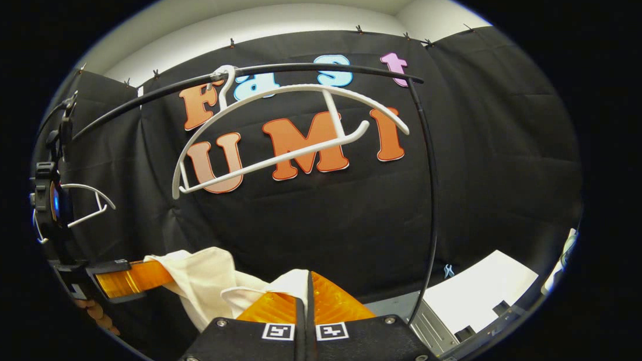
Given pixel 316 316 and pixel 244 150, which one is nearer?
pixel 316 316

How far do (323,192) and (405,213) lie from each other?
48.3cm

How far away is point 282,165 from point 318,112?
0.349 metres

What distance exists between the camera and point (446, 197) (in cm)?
98.5

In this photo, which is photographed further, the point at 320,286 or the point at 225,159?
the point at 225,159

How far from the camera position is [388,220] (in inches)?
37.25

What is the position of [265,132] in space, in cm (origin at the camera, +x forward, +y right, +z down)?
(85.9, -26.8, -27.3)

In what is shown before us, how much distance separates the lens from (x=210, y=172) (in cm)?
83.7

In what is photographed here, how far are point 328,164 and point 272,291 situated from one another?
0.805 metres

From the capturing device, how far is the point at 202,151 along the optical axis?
0.813 meters

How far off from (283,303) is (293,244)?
906 millimetres

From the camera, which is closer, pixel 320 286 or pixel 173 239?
pixel 320 286

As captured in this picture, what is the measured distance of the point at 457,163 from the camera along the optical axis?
0.959 m

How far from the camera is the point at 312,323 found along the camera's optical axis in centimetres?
6.8

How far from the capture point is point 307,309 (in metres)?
0.084

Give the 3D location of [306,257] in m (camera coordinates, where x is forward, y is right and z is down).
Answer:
(0.951, -0.072, 0.484)

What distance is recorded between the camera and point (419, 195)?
3.128ft
